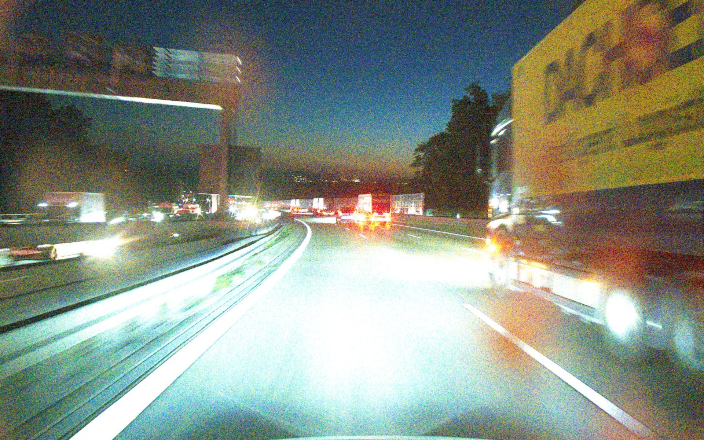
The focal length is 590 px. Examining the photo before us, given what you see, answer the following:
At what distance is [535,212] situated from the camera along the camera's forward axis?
9.10 m

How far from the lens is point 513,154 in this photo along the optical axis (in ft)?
34.8

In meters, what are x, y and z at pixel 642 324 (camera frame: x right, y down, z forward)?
(2.85, 1.03, 5.92)

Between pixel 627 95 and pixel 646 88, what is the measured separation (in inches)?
14.9

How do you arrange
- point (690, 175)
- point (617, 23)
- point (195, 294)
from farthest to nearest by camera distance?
point (195, 294) → point (617, 23) → point (690, 175)

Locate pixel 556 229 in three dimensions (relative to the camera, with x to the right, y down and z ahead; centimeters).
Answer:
(274, 17, 818)

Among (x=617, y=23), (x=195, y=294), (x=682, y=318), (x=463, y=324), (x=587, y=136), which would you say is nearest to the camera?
(x=682, y=318)

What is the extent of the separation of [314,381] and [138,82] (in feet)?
59.0

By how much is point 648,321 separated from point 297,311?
5486 mm

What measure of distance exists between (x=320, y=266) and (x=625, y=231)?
40.8ft

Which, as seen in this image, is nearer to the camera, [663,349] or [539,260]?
[663,349]

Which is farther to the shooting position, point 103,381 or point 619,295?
point 619,295

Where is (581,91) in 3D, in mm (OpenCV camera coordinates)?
(2769, -1479, 7326)

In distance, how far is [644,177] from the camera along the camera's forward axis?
5.82m

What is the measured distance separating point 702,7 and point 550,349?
3.74m

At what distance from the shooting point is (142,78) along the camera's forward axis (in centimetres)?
2085

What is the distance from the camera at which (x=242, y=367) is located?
605cm

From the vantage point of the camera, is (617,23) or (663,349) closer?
(663,349)

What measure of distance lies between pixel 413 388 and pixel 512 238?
5835 millimetres

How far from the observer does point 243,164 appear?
2259 centimetres

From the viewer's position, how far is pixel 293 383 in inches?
220

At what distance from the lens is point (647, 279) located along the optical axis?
19.5ft

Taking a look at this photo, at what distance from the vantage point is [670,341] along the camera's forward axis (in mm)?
5480
